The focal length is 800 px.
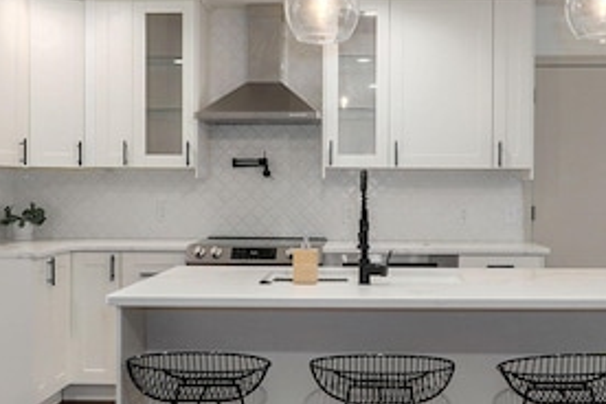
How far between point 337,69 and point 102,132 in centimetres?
147

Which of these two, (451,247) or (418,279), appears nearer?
(418,279)

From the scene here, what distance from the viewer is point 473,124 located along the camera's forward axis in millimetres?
4765

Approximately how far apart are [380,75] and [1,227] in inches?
99.5

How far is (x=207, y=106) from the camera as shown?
5.03 meters

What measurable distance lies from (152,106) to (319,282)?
2432mm

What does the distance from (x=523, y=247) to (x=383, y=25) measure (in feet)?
5.13

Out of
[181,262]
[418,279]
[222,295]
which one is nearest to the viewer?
[222,295]

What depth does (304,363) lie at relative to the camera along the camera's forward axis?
2769mm

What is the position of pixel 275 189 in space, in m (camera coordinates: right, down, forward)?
(-0.17, -0.08, 5.22)

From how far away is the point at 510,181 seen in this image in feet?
16.6

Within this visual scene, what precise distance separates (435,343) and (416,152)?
224 cm

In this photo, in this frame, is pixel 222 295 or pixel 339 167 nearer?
pixel 222 295

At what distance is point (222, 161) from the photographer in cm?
524

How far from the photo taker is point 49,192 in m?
5.33

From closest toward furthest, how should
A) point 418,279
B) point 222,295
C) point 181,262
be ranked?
point 222,295, point 418,279, point 181,262

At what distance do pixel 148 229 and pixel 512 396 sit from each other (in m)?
3.14

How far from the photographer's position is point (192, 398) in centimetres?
250

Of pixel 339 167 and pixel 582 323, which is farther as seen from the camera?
pixel 339 167

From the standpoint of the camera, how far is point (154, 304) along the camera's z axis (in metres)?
2.45

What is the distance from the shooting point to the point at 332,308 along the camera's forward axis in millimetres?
2489

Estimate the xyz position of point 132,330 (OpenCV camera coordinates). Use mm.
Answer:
(-556, 422, 2684)

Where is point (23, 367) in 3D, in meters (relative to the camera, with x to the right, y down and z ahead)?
(-1.41, 0.83, 4.14)
